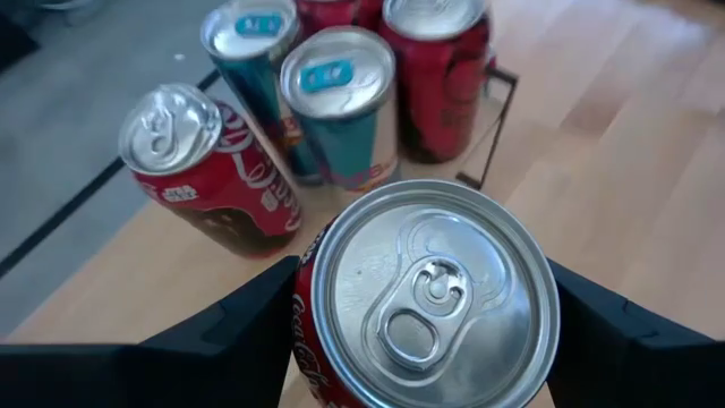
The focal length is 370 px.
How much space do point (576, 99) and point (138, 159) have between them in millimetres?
505

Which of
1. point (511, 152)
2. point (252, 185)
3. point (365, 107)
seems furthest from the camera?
point (511, 152)

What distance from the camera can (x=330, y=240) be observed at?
85 mm

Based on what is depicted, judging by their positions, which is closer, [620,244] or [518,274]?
[518,274]

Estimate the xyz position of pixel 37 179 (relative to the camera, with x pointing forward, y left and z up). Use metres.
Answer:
(1.661, 1.503, 0.129)

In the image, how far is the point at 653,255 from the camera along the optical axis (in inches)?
15.09

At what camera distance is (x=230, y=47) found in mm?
188

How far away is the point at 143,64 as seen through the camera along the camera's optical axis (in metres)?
1.900

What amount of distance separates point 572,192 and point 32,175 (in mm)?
2187

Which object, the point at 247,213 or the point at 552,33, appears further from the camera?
the point at 552,33

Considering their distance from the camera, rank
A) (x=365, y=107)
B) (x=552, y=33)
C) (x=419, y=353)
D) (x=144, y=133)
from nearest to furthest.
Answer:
(x=419, y=353) < (x=365, y=107) < (x=144, y=133) < (x=552, y=33)

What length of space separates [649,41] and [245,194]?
1.941 ft

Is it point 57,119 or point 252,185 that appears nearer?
point 252,185

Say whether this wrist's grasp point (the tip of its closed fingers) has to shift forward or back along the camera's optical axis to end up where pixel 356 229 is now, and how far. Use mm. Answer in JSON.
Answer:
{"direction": "back", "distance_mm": 23}

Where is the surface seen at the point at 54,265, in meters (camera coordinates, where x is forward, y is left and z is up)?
(1.447, 1.242, -0.231)

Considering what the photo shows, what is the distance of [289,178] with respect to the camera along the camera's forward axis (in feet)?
0.991

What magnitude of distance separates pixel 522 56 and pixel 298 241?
0.440 meters

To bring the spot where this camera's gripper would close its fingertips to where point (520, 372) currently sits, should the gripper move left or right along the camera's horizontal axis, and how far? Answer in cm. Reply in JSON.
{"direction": "right", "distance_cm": 2.2}

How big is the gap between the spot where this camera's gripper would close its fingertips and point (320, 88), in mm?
98

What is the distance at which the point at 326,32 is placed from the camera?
0.177 m

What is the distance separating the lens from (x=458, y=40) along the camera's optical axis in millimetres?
189

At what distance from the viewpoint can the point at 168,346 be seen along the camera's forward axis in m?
0.057

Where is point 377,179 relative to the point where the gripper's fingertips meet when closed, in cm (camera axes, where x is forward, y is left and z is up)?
(10.5, 0.3, 3.6)

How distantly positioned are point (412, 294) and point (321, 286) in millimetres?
20

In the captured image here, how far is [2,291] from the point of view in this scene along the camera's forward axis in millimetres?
1435

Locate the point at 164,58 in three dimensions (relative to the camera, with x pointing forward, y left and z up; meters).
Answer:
(1.896, 1.049, 0.780)

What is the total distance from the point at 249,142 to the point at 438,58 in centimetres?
11.2
